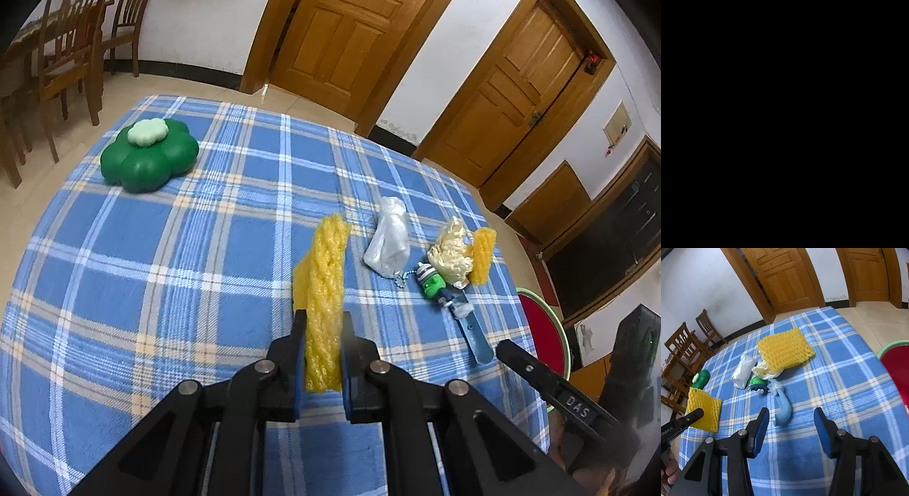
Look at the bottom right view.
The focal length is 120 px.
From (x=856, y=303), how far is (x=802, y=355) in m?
1.894

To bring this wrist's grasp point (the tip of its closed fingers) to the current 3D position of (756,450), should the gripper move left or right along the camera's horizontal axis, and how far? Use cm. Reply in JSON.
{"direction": "left", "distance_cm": 2.8}

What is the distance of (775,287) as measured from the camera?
1551mm

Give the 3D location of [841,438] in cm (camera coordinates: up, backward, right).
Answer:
(-4.6, -6.5, 3.9)

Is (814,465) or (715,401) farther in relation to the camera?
(715,401)

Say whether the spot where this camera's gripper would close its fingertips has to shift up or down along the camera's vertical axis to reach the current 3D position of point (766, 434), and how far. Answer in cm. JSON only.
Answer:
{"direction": "down", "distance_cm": 4.1}

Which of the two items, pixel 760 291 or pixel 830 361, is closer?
pixel 830 361

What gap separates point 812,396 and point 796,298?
1.935 metres

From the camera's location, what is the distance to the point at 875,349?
30.22 inches

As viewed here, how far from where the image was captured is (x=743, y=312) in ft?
5.571

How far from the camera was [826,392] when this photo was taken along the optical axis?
0.148 metres

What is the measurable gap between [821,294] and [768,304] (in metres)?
0.900

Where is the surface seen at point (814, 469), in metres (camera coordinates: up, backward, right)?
(-0.107, -0.093, 0.031)

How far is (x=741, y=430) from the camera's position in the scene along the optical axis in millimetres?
76

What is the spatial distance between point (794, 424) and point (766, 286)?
82.85 inches

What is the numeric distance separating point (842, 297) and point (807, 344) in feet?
5.352

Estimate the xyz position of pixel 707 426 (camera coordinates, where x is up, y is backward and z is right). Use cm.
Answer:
(-10.1, -17.3, -15.2)

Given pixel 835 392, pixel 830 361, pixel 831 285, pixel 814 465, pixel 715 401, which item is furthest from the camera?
pixel 831 285

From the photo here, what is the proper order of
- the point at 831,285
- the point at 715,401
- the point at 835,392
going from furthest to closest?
the point at 831,285 → the point at 715,401 → the point at 835,392

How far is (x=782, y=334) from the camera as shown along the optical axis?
0.602ft

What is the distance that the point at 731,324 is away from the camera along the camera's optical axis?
1.901m

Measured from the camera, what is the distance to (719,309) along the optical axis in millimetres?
1629

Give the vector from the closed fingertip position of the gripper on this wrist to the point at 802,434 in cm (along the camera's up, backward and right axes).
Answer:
(-2.9, -0.1, 1.3)

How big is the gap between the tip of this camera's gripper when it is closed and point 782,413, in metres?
0.017

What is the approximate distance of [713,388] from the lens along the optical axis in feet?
0.928

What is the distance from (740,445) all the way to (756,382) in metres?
0.133

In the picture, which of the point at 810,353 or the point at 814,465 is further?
the point at 810,353
